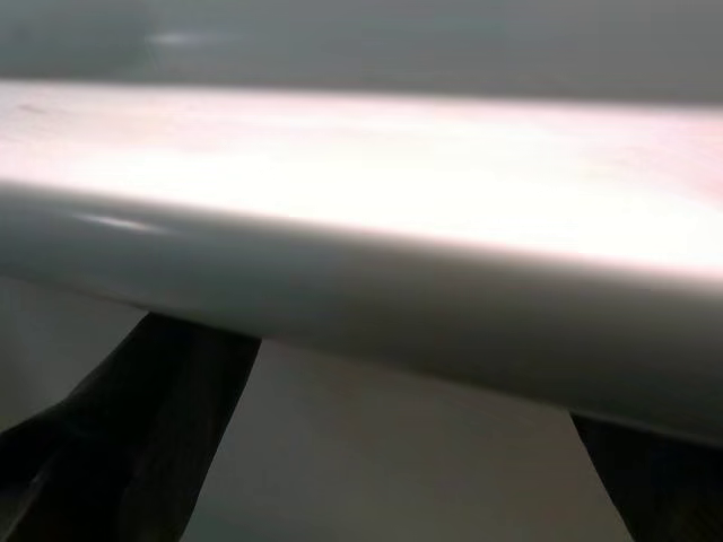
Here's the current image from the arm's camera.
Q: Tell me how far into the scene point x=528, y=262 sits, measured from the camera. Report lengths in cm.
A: About 7.0 centimeters from the camera.
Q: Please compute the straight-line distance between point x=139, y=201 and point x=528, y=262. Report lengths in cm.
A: ~8.5 centimeters
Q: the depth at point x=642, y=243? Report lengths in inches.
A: Depth: 3.4 inches.
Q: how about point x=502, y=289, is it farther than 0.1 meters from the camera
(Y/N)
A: N.
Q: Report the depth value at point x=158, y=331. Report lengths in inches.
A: The depth is 2.7 inches.
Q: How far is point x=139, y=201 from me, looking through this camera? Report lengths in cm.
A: It's roughly 10.4 centimeters from the lens.
